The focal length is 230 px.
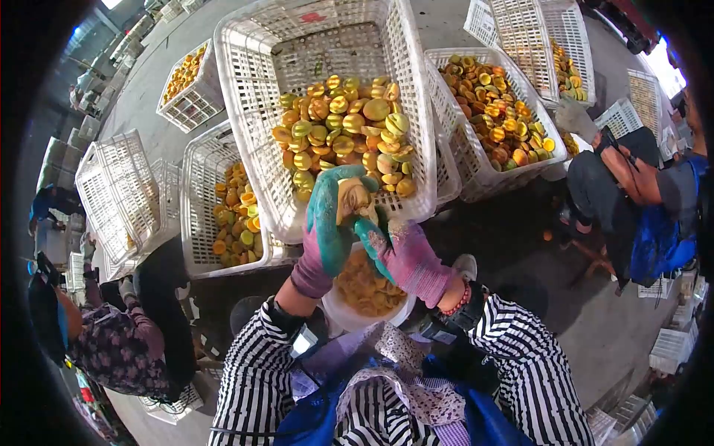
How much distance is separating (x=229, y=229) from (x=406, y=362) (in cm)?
75.8

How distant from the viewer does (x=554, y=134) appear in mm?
541

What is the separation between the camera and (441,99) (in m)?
0.660

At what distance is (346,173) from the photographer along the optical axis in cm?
25.0

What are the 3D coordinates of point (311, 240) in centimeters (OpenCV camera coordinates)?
(-6.2, 1.7, 24.8)

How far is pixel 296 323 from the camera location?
0.284 m

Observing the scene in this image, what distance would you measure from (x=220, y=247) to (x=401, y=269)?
2.610ft

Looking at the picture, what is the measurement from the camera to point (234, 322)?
0.349m

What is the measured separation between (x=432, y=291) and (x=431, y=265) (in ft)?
0.098

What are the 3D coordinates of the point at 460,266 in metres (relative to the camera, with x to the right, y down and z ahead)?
(0.315, 0.140, 0.723)

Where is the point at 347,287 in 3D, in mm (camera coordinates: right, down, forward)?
(-61, 194, 691)

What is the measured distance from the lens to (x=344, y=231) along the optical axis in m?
0.273

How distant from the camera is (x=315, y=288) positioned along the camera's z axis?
273 mm

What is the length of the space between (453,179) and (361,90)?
337mm

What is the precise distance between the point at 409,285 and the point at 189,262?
0.726 metres

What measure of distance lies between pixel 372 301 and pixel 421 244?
1.535ft

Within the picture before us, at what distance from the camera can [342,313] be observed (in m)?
0.631

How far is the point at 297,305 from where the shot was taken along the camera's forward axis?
27.5 cm
